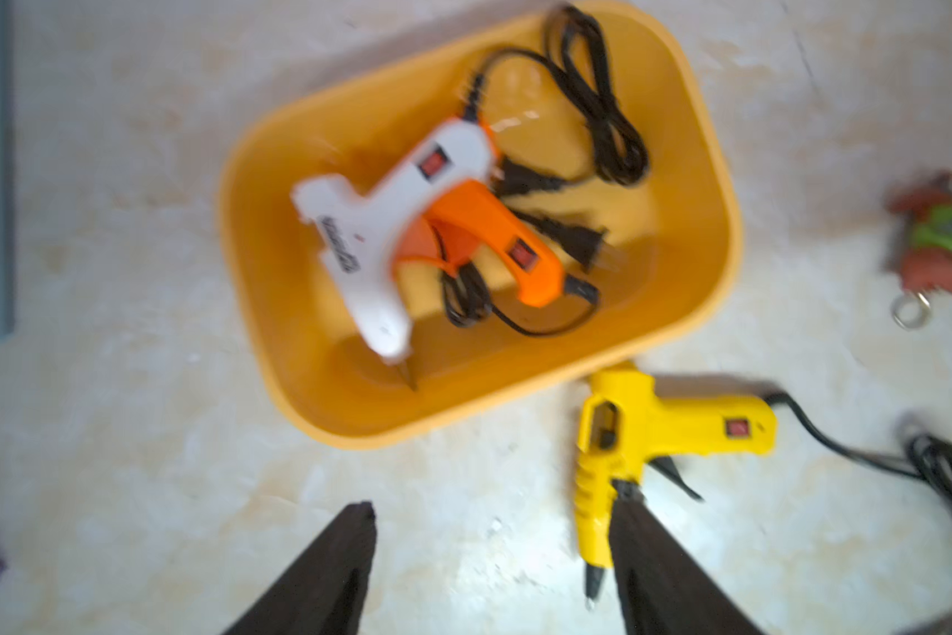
the yellow glue gun ahead of fingertips along the gripper's axis: 10.4 cm.
the yellow glue gun lateral side relative to the gripper: Right.
